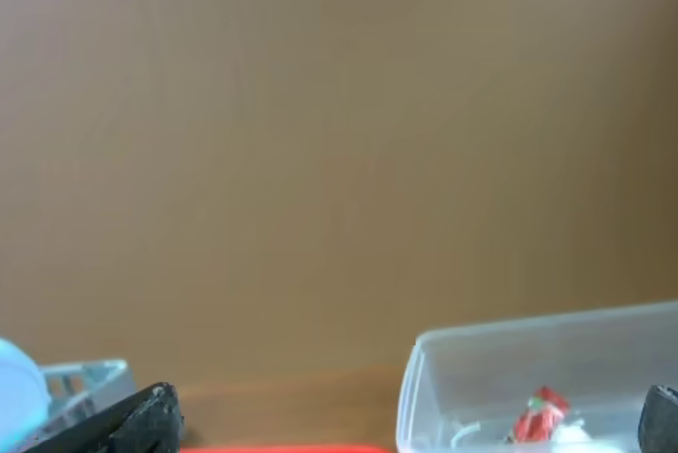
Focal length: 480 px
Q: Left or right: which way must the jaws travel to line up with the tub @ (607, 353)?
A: right
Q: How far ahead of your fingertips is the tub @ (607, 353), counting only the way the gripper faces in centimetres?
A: 28.7 cm
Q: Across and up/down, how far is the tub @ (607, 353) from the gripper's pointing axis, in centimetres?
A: 18.1 cm to the right; 21.6 cm down
